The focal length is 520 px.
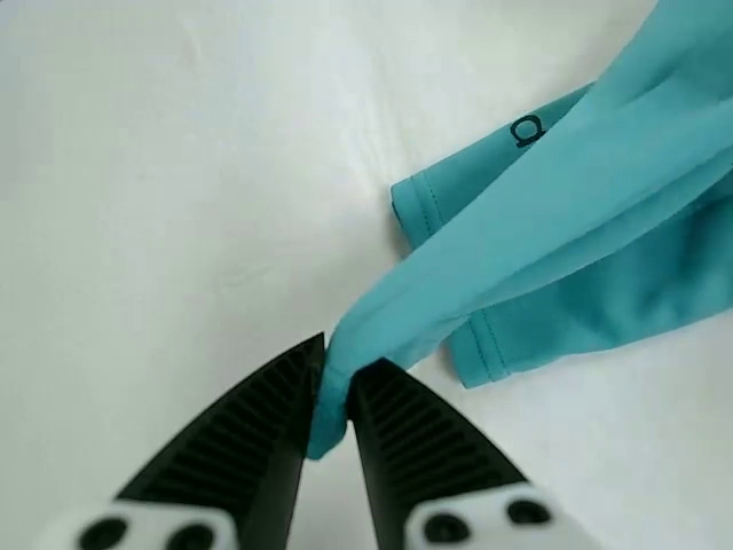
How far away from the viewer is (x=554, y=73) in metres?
0.24

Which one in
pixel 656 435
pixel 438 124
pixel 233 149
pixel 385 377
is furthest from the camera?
pixel 233 149

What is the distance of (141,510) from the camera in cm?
7.4

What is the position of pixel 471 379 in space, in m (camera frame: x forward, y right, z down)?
(0.224, 0.046, 0.045)

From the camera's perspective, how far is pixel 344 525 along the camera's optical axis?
0.834ft

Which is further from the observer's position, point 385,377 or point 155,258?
point 155,258

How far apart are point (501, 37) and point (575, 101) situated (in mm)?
53

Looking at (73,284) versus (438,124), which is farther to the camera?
(73,284)

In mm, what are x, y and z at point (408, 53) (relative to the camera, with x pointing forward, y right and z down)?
(267, 22, -114)

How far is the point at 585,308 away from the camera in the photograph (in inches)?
8.24

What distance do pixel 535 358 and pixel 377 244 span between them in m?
0.09

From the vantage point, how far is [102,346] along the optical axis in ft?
1.12

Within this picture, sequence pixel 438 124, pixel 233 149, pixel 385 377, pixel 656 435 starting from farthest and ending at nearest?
pixel 233 149, pixel 438 124, pixel 656 435, pixel 385 377

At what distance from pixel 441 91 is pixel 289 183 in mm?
95

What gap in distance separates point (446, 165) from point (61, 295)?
289mm

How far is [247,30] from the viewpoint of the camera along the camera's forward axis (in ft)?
1.03

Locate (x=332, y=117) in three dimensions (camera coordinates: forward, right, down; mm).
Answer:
(281, -18, -85)

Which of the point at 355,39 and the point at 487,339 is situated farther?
the point at 355,39

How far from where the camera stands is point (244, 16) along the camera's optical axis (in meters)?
0.32

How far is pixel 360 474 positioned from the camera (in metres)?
0.25

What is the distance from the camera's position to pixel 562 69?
0.768 ft

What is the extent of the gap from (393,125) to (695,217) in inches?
5.57

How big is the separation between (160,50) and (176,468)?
1.093 ft
